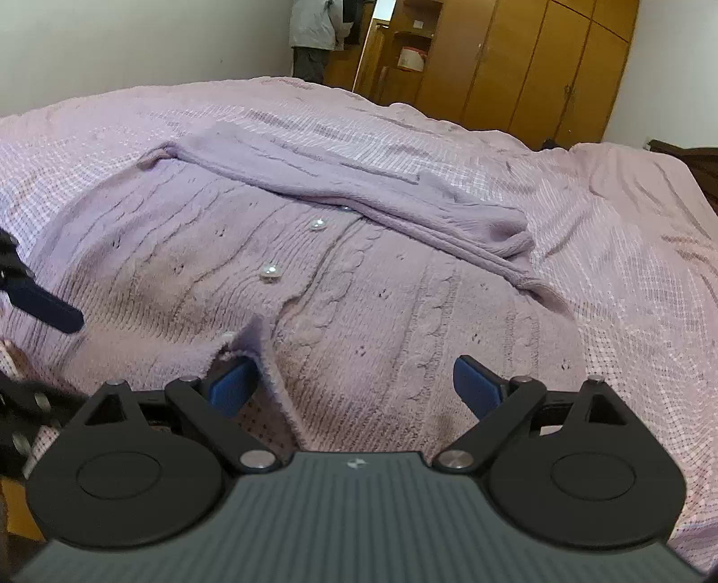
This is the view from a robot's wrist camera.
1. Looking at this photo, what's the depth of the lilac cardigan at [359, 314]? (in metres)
0.199 metres
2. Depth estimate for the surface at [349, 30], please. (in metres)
2.447 metres
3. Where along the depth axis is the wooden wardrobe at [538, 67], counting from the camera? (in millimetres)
2221 millimetres
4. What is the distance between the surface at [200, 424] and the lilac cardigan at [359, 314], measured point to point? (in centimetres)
13.7 centimetres
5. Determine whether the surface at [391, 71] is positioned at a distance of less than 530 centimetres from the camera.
yes
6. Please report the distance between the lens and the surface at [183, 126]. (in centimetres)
53.9 centimetres
